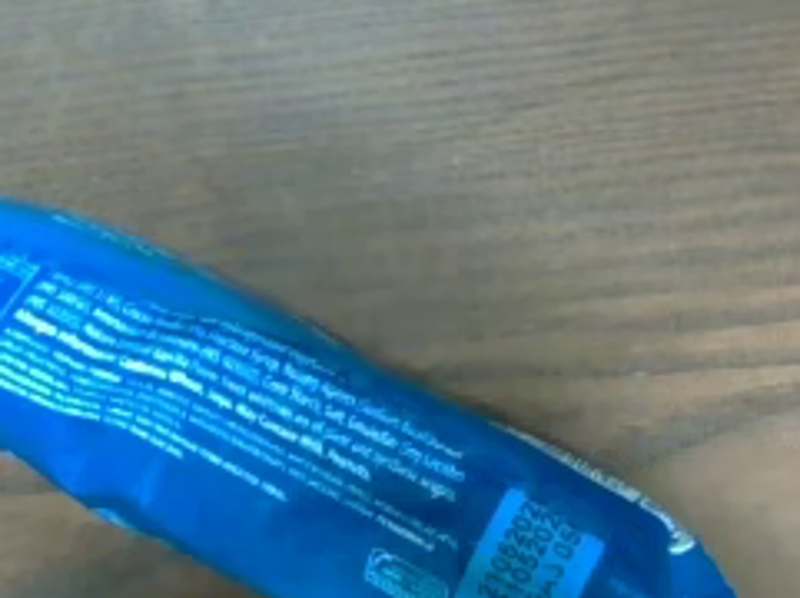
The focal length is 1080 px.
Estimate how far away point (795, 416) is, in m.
0.217
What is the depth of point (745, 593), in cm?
20.2
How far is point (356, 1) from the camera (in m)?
0.261
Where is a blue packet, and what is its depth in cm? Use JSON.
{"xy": [439, 536], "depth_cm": 16.6}
